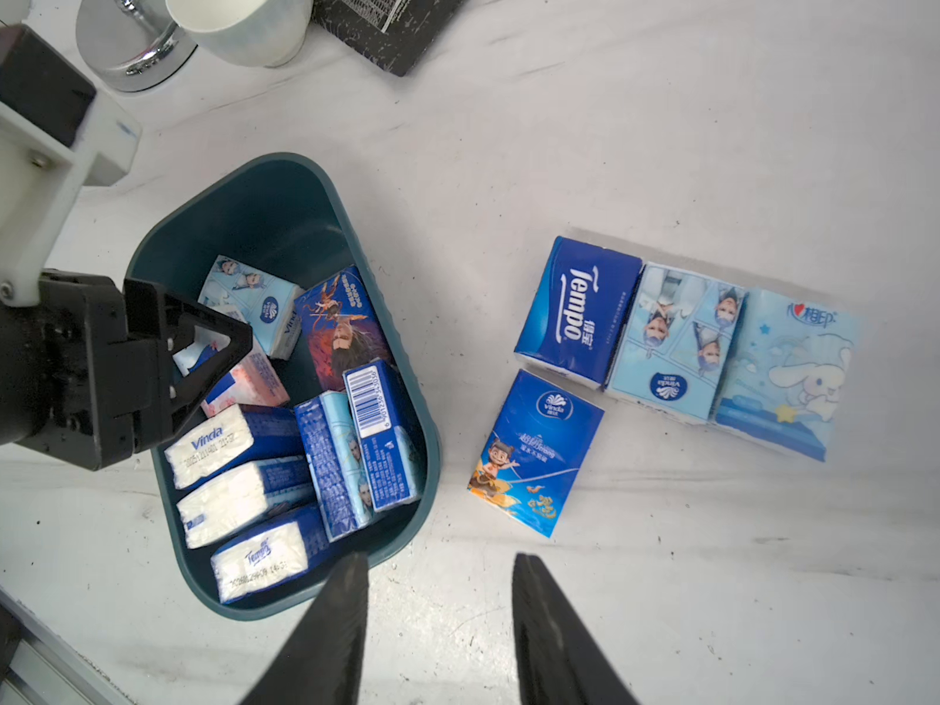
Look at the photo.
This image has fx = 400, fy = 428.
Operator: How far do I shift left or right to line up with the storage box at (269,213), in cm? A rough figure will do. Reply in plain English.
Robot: To line the gripper up with the storage box at (269,213), it needs to move 13 cm to the left.
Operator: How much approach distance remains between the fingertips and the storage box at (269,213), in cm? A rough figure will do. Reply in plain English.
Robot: Ignoring sideways offset, the storage box at (269,213) is ahead of the fingertips along the approach axis by 24 cm.
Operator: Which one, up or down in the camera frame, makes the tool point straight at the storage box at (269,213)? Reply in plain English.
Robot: In the wrist camera frame, the gripper points at the storage box at (269,213) by going up.
